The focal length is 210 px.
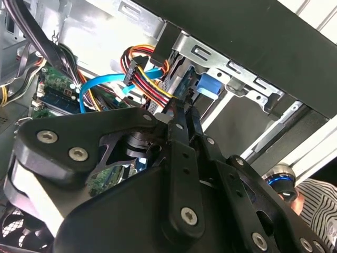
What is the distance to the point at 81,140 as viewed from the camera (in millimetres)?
76

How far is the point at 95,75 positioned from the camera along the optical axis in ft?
1.029

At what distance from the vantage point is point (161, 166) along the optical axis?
3.50 inches

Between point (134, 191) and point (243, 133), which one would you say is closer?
point (134, 191)

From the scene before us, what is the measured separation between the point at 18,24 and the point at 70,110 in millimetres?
152

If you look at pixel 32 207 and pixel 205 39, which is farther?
pixel 205 39

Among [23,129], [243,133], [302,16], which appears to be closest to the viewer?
[23,129]

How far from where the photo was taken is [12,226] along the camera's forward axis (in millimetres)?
319

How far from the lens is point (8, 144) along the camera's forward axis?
1.053ft

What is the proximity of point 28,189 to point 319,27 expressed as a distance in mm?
360

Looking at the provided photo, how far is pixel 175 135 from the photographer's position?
4.23 inches

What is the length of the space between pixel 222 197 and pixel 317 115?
0.352 feet

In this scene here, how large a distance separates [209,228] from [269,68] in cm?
10.0

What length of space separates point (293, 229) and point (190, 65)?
0.384 feet

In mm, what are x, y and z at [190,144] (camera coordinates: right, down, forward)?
(15, 12, 130)

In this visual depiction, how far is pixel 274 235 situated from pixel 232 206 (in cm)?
3.0

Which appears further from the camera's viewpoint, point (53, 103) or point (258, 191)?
point (53, 103)

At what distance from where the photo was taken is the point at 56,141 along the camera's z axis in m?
0.071

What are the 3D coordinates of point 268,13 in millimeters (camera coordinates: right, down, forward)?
(53, -59, 108)

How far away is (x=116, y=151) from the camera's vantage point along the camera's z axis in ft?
0.343

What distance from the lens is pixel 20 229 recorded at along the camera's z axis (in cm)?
32.0

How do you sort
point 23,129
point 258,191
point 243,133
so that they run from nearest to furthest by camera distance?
point 23,129 < point 258,191 < point 243,133

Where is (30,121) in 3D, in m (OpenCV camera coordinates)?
(-0.047, -0.001, 0.072)
